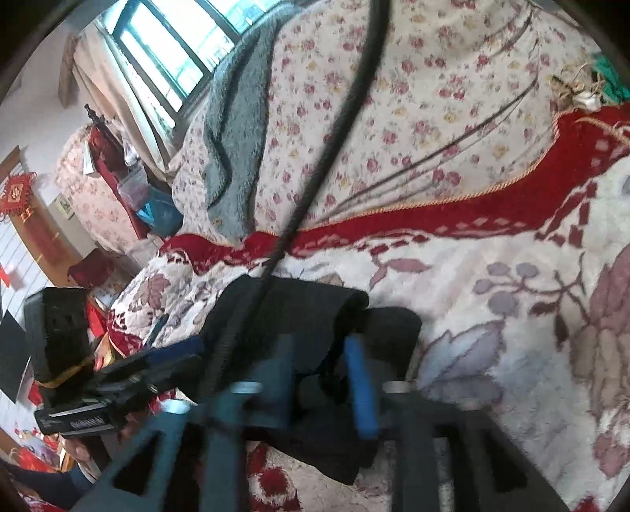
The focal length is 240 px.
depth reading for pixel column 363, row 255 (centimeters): 32
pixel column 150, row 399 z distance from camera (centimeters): 11
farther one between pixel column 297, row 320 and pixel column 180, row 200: pixel column 180, row 200
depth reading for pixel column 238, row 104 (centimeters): 51
